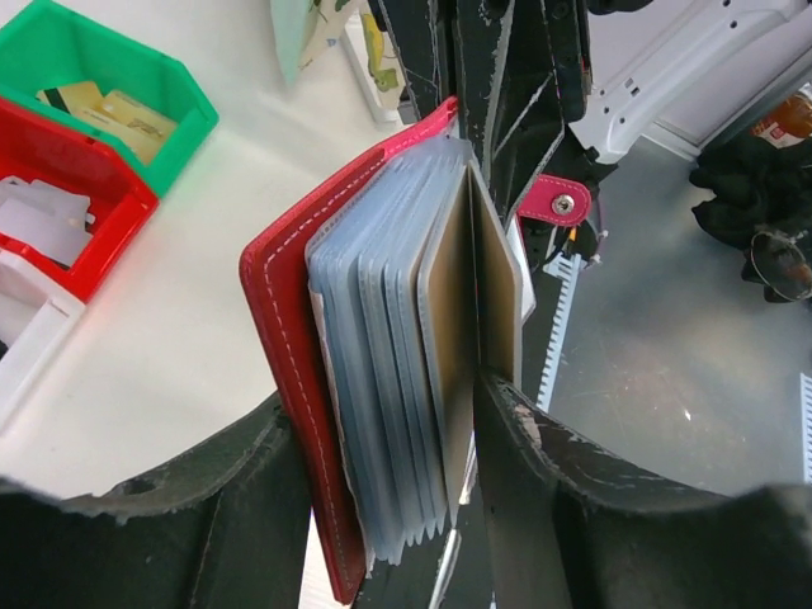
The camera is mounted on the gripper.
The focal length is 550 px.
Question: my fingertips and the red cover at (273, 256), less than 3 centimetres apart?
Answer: No

